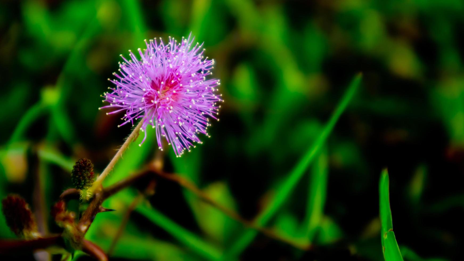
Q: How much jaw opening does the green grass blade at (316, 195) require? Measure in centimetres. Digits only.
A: 0.4
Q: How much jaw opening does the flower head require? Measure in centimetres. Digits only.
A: 2.0
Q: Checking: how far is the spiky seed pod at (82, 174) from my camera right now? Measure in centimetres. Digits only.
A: 5.5
